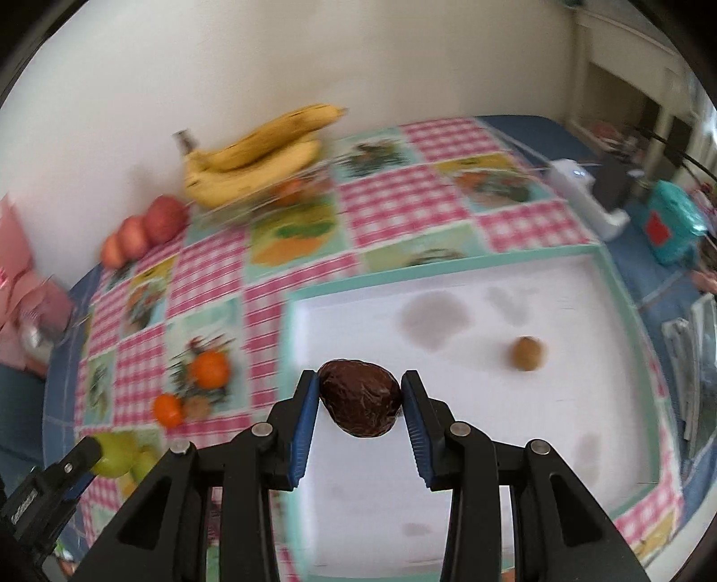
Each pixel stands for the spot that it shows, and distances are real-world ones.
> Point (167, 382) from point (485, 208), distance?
As the crow flies, point (167, 382) to point (485, 208) is 385mm.
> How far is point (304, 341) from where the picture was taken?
The estimated depth of point (304, 341) from the camera is 225mm.
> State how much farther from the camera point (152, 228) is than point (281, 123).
The depth of point (152, 228) minus the depth of point (281, 123) comes out to 70mm.
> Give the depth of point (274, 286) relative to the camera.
The range from the camera to point (274, 286) is 258mm.
